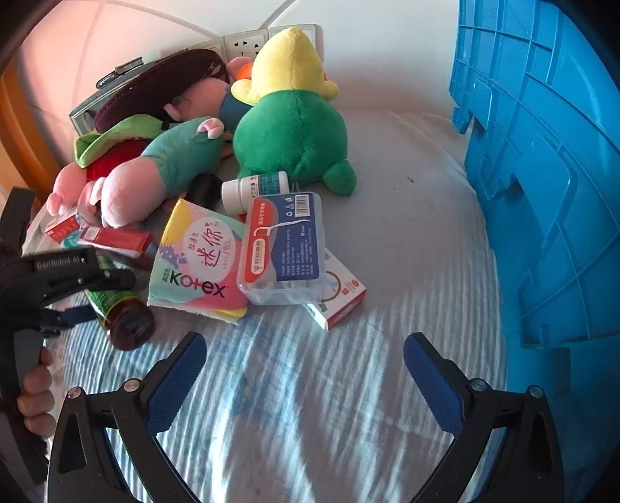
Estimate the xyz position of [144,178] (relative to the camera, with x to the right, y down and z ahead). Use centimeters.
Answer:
(-16.0, -8.5, 18.9)

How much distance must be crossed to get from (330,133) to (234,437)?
27.5cm

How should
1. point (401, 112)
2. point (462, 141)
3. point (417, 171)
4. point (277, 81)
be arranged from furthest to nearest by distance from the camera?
point (401, 112), point (462, 141), point (417, 171), point (277, 81)

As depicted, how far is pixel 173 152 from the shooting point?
0.20 m

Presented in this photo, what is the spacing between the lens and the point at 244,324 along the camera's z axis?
184mm

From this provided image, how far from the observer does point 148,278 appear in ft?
0.69

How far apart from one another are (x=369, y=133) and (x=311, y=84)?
0.547 feet

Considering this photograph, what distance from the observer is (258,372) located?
16.4 centimetres

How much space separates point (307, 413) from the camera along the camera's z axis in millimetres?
146

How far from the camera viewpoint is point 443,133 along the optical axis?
32.4 centimetres

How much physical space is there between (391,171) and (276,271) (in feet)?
0.71

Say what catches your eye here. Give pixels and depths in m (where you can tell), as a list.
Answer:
- blue crate [543,174]
- bottle [124,313]: 0.144 m
- Kotex pack [197,263]: 0.151 m

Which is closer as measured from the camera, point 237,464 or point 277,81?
point 237,464

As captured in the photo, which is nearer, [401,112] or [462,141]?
[462,141]

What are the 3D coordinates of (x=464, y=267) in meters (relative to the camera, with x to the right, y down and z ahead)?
(0.155, 0.004, 0.197)

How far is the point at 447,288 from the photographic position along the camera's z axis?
0.19 m

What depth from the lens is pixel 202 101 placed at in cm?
22.7

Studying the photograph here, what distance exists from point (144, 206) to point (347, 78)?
0.40 m
